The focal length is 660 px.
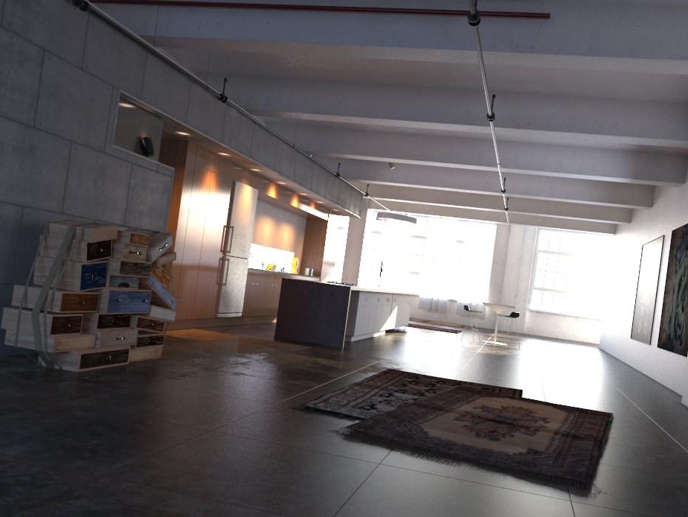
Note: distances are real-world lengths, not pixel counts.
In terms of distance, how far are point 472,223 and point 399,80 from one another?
14.6 metres

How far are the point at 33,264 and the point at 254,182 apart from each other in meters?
6.32

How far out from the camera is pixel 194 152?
9653 mm

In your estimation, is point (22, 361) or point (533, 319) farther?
point (533, 319)

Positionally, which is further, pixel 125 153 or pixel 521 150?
pixel 521 150

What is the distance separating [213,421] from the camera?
14.6 ft

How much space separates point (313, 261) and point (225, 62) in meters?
7.16

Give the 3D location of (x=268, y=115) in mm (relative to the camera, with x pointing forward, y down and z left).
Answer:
(10494, -2250, 1180)

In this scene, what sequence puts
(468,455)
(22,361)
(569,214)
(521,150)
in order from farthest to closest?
1. (569,214)
2. (521,150)
3. (22,361)
4. (468,455)

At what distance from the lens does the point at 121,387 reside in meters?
5.20

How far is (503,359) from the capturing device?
38.7 ft

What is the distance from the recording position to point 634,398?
8.45m

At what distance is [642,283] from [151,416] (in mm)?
12312

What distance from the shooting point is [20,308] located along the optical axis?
5.51 m

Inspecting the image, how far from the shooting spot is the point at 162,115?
26.3ft

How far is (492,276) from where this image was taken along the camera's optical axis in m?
23.1

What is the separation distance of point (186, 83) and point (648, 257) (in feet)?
33.2

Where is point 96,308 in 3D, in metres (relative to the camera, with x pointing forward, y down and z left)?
(5.97, 0.45, 2.21)

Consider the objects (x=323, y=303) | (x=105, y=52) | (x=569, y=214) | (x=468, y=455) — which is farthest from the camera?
(x=569, y=214)

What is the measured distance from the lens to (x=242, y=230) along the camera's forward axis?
1138 centimetres

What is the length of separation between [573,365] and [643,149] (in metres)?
4.16

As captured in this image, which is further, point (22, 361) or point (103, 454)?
point (22, 361)

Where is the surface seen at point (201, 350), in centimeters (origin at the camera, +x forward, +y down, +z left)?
(790, 110, 169)
